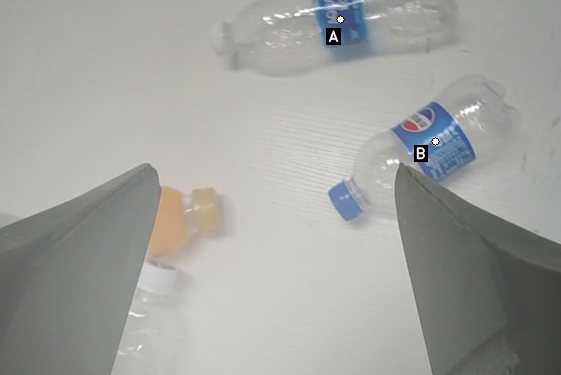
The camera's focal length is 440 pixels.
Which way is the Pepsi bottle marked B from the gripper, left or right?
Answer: Right
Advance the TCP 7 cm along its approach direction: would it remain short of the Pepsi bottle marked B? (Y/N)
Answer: Y
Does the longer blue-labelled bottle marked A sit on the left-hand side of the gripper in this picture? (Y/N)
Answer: N
